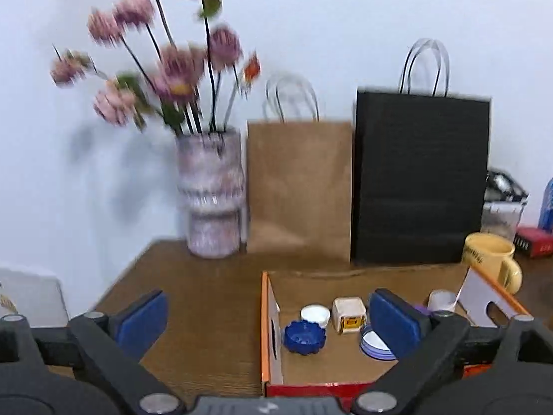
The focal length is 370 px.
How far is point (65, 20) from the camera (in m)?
0.72
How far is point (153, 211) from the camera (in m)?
0.84
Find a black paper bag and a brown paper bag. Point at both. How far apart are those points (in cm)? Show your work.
Black paper bag: pixel (419, 170), depth ≈ 64.1 cm
Brown paper bag: pixel (297, 164), depth ≈ 71.1 cm
Offset in the image plane ≈ 22.1 cm
Depth offset = 71.1 - 64.1 = 7.0 cm
Straight-line distance = √(offset in the image plane² + depth offset²) = √(22.1² + 7.0²) = 23.2 cm
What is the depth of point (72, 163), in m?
0.82
